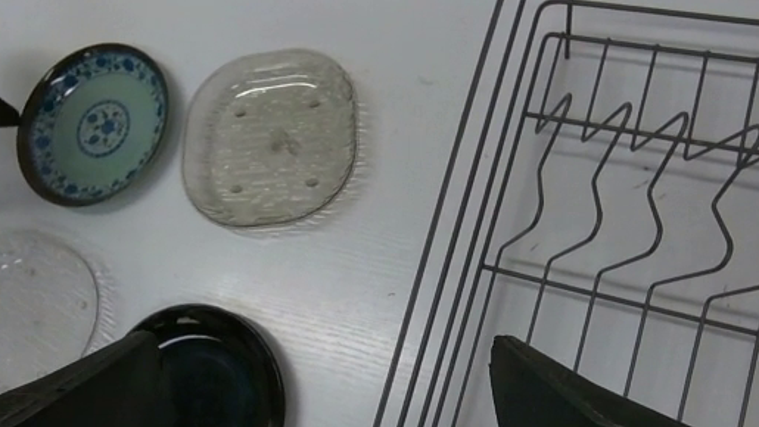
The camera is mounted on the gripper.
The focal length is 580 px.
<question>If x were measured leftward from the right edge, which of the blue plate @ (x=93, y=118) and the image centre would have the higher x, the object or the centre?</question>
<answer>The object</answer>
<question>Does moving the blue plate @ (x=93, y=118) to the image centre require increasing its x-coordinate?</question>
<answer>Yes</answer>
